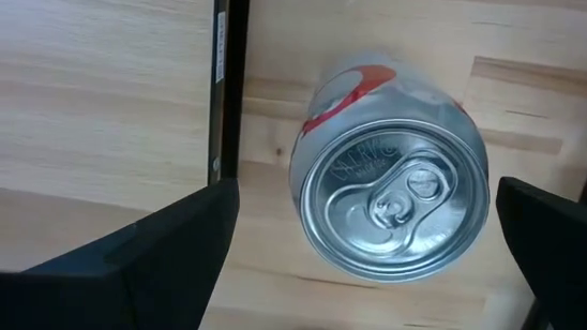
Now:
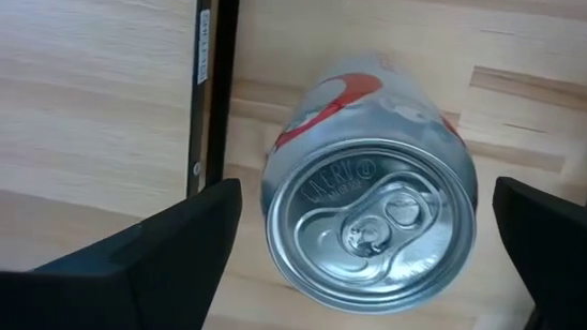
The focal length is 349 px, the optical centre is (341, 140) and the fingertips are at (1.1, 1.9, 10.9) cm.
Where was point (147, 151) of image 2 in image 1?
[167, 149]
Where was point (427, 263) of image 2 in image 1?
[446, 232]
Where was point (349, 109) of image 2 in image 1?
[371, 95]
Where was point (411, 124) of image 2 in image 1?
[428, 106]
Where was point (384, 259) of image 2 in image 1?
[407, 230]
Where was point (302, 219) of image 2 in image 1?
[332, 195]
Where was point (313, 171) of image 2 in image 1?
[341, 152]
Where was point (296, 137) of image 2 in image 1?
[324, 122]
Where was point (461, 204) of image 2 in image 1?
[475, 176]
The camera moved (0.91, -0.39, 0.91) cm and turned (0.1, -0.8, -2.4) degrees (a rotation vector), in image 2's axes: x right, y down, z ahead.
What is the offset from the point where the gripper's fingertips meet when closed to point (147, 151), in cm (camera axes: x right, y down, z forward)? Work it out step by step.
Match in image 1: (167, 149)
Lens distortion: small
With the camera's turn undone = (167, 149) rotated by (-0.1, 0.8, 2.4) degrees = (173, 142)
Parallax in x = 173 − 147 = 26 px
Pixels from centre = 173 − 341 = -168 px
Depth = (focal length × move right − pixels from centre × move ahead) / parallax = (349 × 0.91 − (-168) × 0.91) / 26 = (317.59 − (-152.88)) / 26 = 470.47 / 26 = 18.1 cm
Right of the camera = (x − centre x) × depth / focal length = (147 − 341) × 18.1 / 349 = -10.1 cm
Down from the camera = (y − centre y) × depth / focal length = (151 − 140) × 18.1 / 349 = 0.6 cm
From the fingertips = (right, down, depth) − fingertips = (-10.1, 0.6, 18.1) − (1.1, 1.9, 10.9) = (-11.2, -1.3, 7.2) cm
Between the fingers? no
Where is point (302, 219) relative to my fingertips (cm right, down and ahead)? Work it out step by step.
Match in image 1: (332, 195)
Lens distortion: small
With the camera's turn undone = (332, 195) rotated by (-0.1, 0.8, 2.4) degrees = (335, 195)
Parallax in x = 335 − 302 = 33 px
Pixels from centre = 335 − 341 = -6 px
Depth = (focal length × move right − pixels from centre × move ahead) / parallax = (349 × 0.91 − (-6) × 0.91) / 33 = (317.59 − (-5.46)) / 33 = 323.05 / 33 = 9.8 cm
Right of the camera = (x − centre x) × depth / focal length = (302 − 341) × 9.8 / 349 = -1.1 cm
Down from the camera = (y − centre y) × depth / focal length = (219 − 140) × 9.8 / 349 = 2.2 cm
From the fingertips = (right, down, depth) − fingertips = (-1.1, 2.2, 9.8) − (1.1, 1.9, 10.9) = (-2.2, 0.3, -1.1) cm
Between the fingers? maybe
